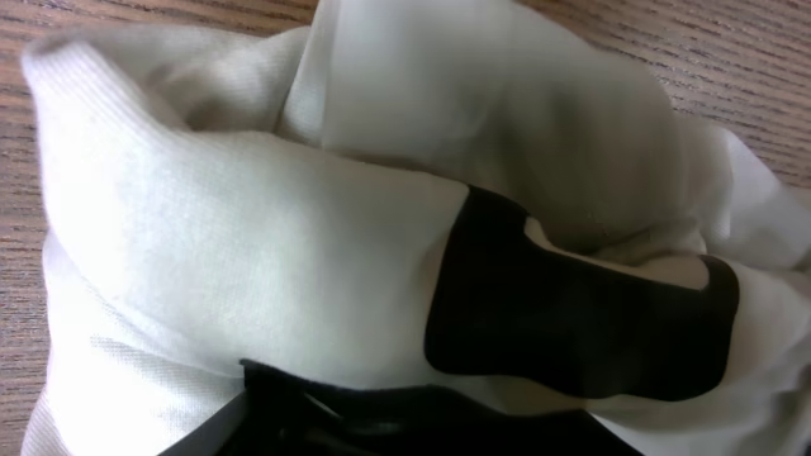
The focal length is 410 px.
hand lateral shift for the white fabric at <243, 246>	Left by 2 cm.
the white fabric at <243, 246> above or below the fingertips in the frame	Above.
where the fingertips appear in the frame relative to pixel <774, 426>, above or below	Above.
